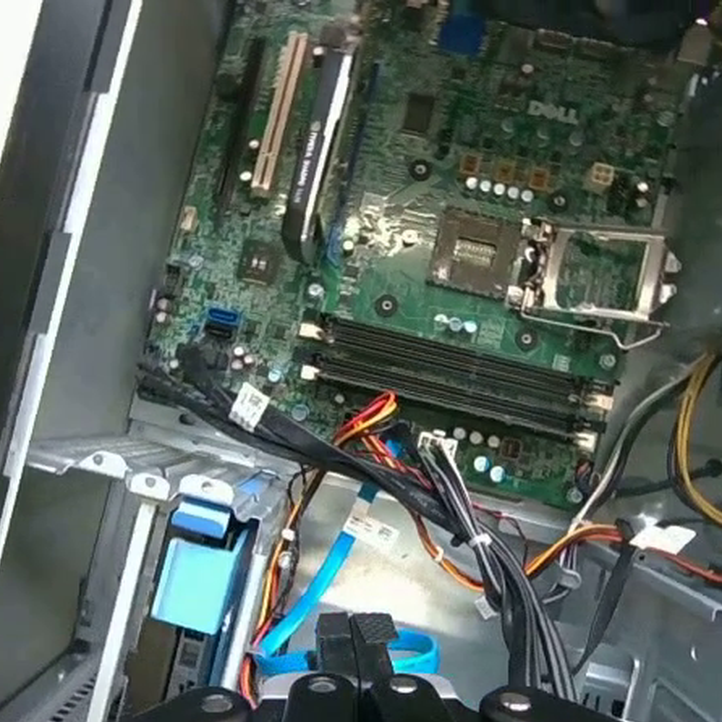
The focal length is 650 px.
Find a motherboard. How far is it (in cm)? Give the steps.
Pixel: (423, 206)
Opposite edges: (193, 169), (667, 295)
Span in the image = sqrt((667 - 193)^2 + (295 - 169)^2) = 490 px
Physical span ≈ 24.9 cm
Distance from the camera = focal length * physical span / span in the image = 650 * 24.9 / 490 = 33.0 cm
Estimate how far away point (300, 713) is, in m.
0.105
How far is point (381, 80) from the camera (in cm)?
34.4
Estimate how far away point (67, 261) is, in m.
0.195
